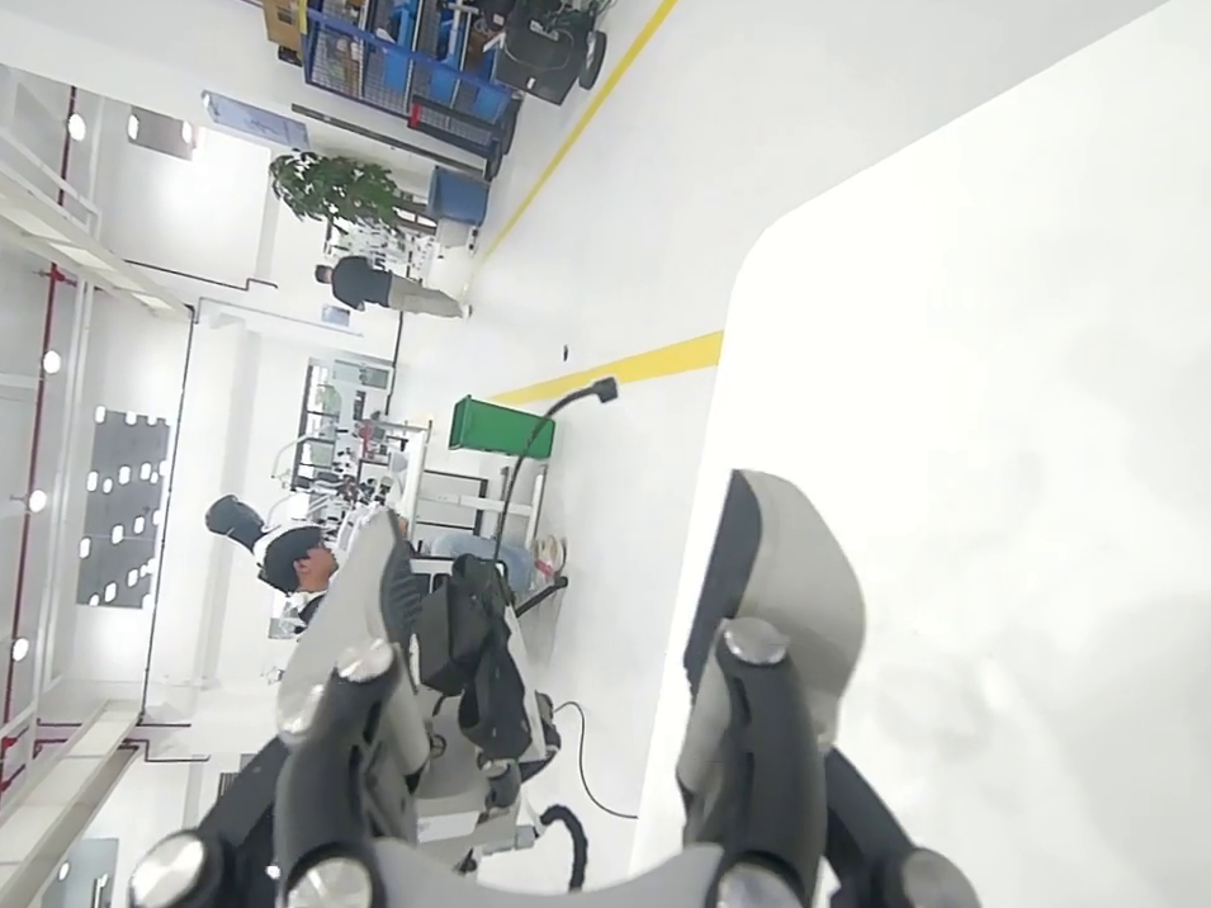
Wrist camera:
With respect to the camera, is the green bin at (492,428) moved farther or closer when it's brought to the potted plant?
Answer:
Farther
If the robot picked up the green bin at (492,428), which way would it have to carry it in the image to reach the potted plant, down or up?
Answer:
Up
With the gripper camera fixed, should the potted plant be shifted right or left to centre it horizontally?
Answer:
Right
